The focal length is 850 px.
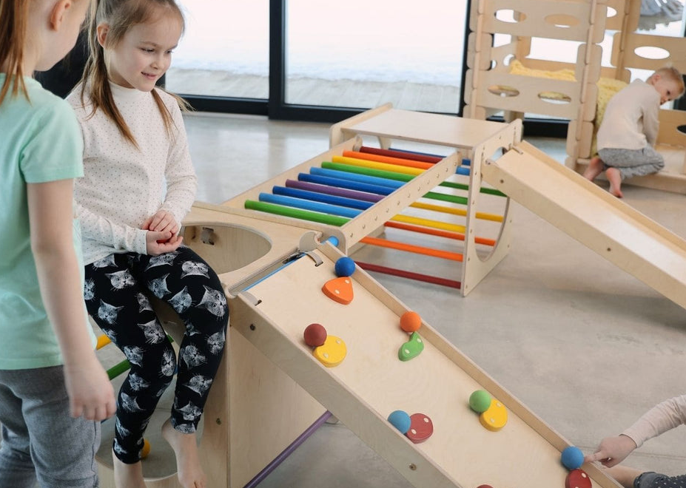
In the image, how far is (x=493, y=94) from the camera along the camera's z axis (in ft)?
13.9

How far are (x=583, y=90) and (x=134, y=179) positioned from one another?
2.93 m

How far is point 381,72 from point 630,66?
1.50 metres

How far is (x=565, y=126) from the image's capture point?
4.85 metres

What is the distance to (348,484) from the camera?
1.87m

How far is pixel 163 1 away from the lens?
156 centimetres

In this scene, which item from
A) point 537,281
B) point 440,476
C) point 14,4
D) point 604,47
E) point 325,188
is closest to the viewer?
point 14,4

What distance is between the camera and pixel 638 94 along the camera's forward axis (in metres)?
3.90

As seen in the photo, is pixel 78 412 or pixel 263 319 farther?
pixel 263 319

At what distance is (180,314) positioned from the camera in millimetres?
1574

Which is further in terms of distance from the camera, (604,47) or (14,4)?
(604,47)

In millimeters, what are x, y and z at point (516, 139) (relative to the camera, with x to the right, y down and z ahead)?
(633, -383, 3089)

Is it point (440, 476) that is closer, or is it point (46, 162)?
point (46, 162)

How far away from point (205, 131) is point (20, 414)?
369cm

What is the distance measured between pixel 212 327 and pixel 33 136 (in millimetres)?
613

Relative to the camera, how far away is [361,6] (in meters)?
5.05

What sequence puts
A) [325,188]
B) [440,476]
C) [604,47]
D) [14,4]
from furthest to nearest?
[604,47]
[325,188]
[440,476]
[14,4]

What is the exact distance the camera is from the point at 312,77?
521cm

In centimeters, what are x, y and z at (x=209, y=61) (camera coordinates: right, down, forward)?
(-84, -115, 536)

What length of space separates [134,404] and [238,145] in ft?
10.1

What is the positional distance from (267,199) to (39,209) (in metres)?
1.33

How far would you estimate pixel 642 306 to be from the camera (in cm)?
282

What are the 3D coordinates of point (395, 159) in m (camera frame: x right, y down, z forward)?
(0.18, -0.29, 2.90)
